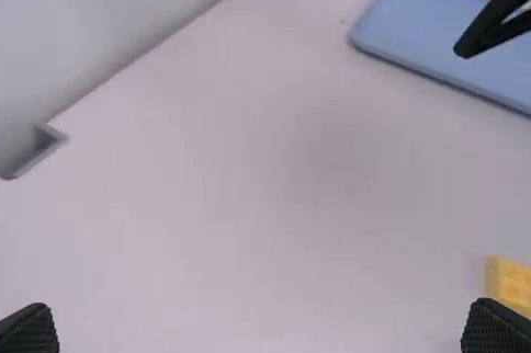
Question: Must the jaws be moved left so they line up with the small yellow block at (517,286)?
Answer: No.

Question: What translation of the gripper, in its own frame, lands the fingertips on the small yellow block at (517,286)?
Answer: 7.6 inches to the right / 5.7 inches down / 7.0 inches forward.

